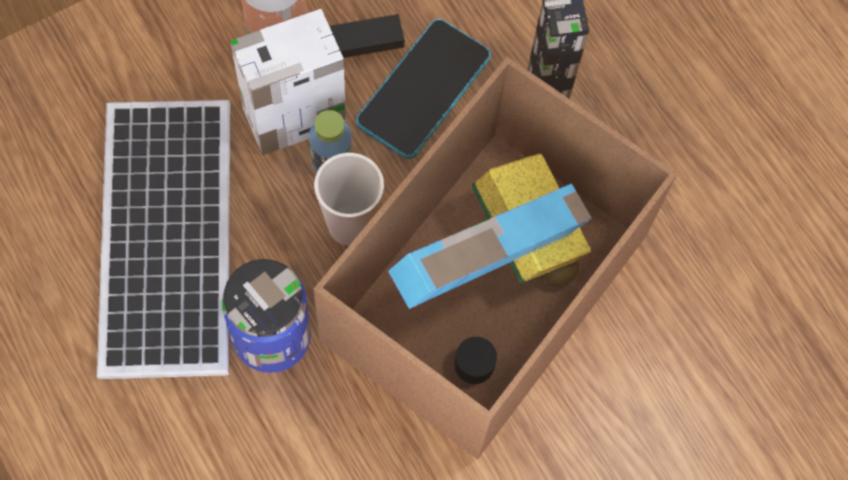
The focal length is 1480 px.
dist the keyboard at x=165, y=240 to the box at x=289, y=79 - 0.7 ft
the block at x=369, y=35 depth estimate - 5.3 ft
the bottle at x=328, y=138 → the block at x=369, y=35 length - 0.6 ft
the surface at x=258, y=465 distance from the surface at x=612, y=385 - 1.2 ft
depth of the bottle at x=328, y=138 - 4.9 ft
the surface at x=375, y=32 depth value - 5.3 ft
range the surface at x=371, y=43 to the surface at x=74, y=401 - 1.6 ft
